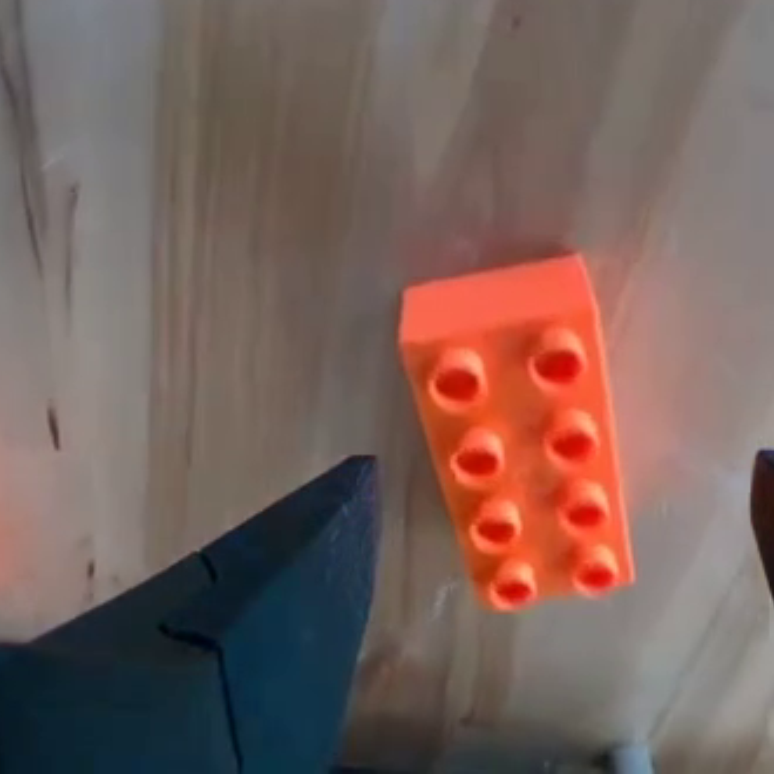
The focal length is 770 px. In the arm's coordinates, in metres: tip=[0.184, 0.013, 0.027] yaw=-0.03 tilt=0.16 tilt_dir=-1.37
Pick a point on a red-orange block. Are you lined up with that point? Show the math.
Red-orange block: pixel (512, 428)
Where the gripper would land: (569, 442)
Gap right in the image: about -0.008 m
Gap up in the image: about 0.002 m
Image right, in the arm's axes = (cos(yaw), sin(yaw)) = (cos(-0.03), sin(-0.03)) = (1.000, -0.030)
Image up, in the arm's axes = (-sin(yaw), cos(yaw)) = (0.030, 1.000)
Move = gap right * image right + gap up * image up = -0.008 * (1.000, -0.030) + 0.002 * (0.030, 1.000) = (-0.008, 0.002) m
New position = tip + move = (0.184, 0.013) + (-0.008, 0.002) = (0.176, 0.015) m
Length of the move = sqrt((-0.008)^2 + 0.002^2) = 0.008 m
Lined up (within 0.02 m)? 0.008 < 0.02, so yes
